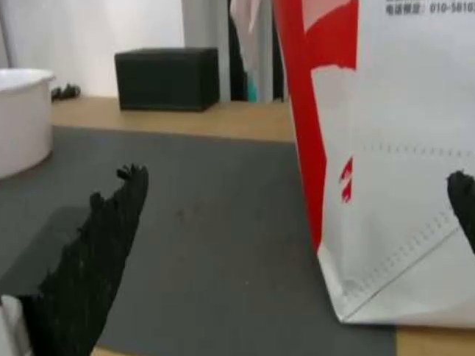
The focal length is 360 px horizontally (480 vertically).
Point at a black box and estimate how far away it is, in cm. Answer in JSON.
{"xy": [156, 79], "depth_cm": 78.3}
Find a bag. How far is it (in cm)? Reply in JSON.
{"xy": [451, 40], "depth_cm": 21.0}
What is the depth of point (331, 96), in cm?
23.4
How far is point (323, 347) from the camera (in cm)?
24.8
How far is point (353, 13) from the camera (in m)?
0.218
